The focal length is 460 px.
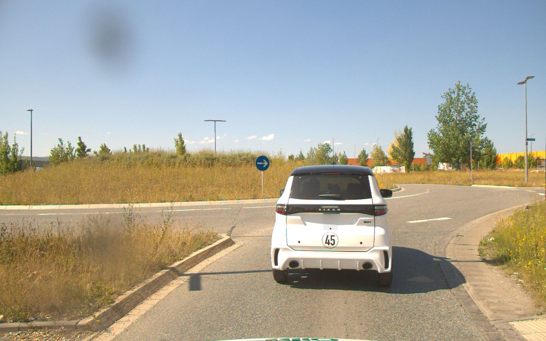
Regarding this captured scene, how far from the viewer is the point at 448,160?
5568 centimetres

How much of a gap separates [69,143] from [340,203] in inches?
2957

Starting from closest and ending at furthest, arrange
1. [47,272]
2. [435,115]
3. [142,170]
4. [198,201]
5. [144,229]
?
1. [47,272]
2. [144,229]
3. [198,201]
4. [142,170]
5. [435,115]

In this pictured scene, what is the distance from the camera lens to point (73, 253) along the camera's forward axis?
20.4ft

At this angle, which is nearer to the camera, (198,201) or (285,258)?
(285,258)

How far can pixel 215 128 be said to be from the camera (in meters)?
54.2

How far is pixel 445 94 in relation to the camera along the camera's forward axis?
180 ft

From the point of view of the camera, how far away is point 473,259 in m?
7.18

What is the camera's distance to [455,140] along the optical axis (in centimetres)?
5572

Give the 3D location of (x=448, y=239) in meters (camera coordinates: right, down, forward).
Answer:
(3.23, 1.30, 8.68)

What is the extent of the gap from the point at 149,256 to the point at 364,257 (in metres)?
3.01

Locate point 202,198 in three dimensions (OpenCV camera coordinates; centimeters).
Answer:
(-275, 106, 1675)

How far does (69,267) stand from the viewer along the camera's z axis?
5.26 metres

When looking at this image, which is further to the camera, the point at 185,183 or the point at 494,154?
the point at 494,154

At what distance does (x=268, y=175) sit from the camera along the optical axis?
2169 cm

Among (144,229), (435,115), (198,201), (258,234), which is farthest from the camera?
(435,115)

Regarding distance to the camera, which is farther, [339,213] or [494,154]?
[494,154]

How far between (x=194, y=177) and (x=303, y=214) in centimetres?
1529

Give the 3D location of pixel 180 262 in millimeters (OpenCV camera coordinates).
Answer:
(-1368, 1278, 6495)

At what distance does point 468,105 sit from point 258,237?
50999mm

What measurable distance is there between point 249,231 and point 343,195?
4807mm

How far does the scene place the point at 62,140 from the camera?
65.3m

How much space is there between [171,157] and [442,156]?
132ft
